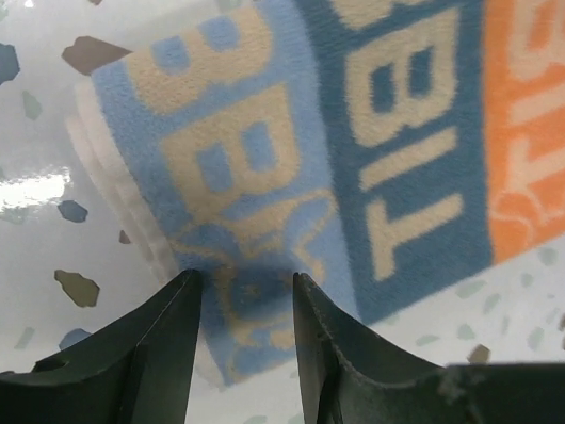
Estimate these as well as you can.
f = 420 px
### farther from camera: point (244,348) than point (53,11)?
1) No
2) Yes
2

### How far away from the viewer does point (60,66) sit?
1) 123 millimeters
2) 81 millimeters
1

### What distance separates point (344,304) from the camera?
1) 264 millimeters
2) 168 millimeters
2

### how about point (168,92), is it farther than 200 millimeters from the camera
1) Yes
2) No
2

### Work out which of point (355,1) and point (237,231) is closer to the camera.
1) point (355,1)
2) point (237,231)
1

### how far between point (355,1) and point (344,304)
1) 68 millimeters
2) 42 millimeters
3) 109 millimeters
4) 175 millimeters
3

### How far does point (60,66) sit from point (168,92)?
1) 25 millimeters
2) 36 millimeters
2

